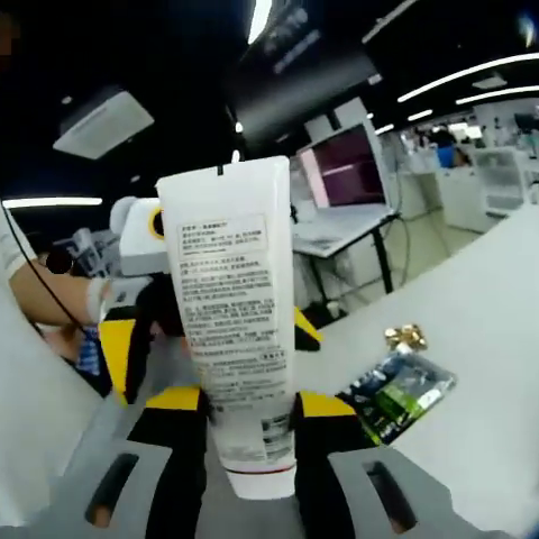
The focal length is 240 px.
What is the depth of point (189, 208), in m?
0.087
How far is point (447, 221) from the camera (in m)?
2.149
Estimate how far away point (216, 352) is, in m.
0.090
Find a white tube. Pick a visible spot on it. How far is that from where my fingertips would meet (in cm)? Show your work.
Where the fingertips would meet: at (270, 377), depth ≈ 12.8 cm
White tube: at (227, 221), depth ≈ 8.8 cm
Ahead = object depth - fingertip depth = 8.8 - 12.8 = -4.0 cm
Right of the fingertips ≈ -2.0 cm
Down from the fingertips ≈ -7.8 cm
Distance = sqrt(ahead^2 + right^2 + down^2) = sqrt((-4.0)^2 + (-2.0)^2 + (-7.8)^2) = 9.0 cm
